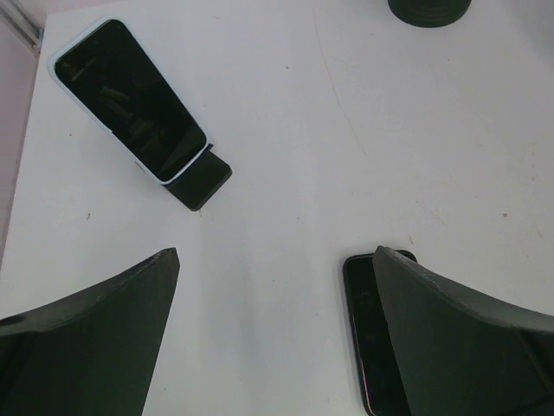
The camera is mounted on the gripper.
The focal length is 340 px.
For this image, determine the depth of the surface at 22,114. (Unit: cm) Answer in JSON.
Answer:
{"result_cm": 50.9}
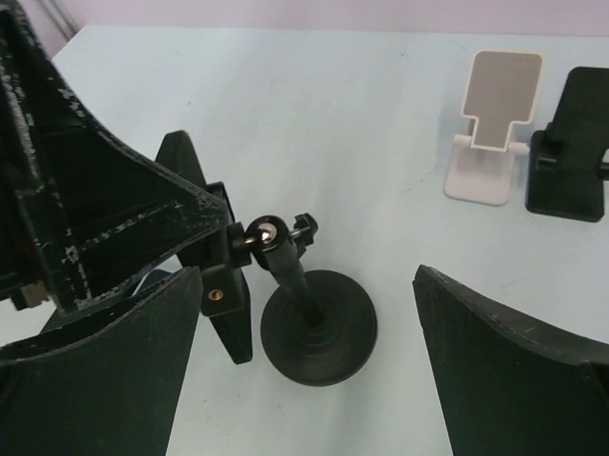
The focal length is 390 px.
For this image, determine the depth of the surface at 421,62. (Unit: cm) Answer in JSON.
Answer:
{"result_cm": 55.9}
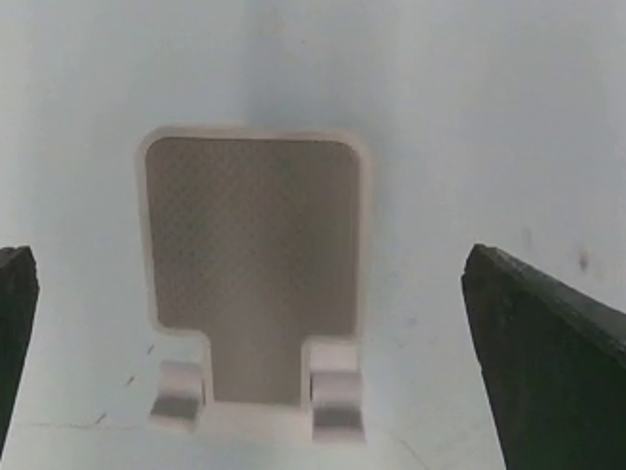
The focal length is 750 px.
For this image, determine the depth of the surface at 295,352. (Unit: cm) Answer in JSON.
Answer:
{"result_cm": 23.0}
